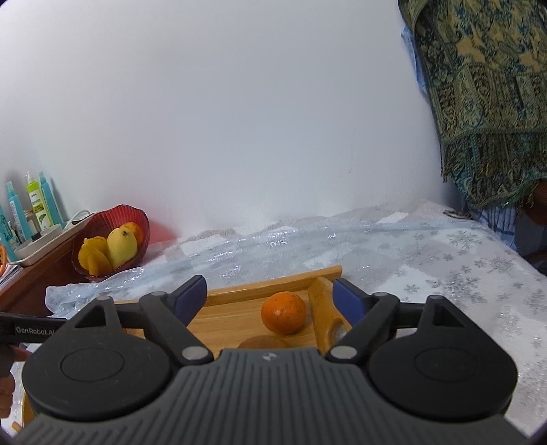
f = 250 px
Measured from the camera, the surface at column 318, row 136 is 20.5in away.
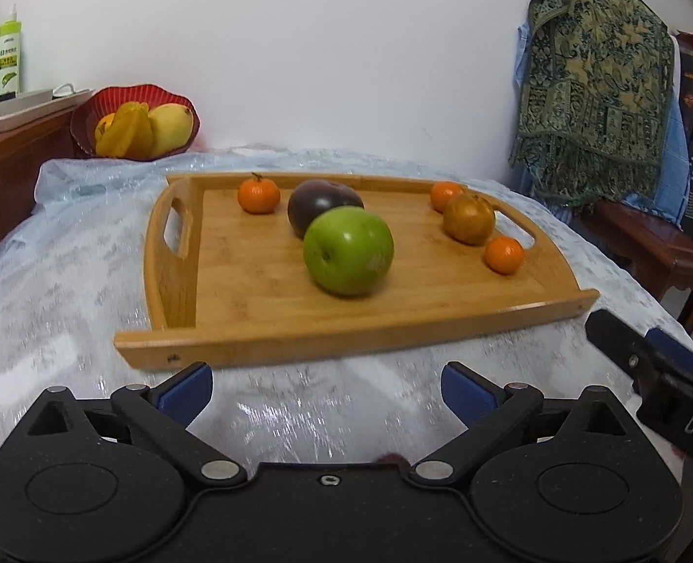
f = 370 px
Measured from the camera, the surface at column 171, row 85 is 22.3in away.
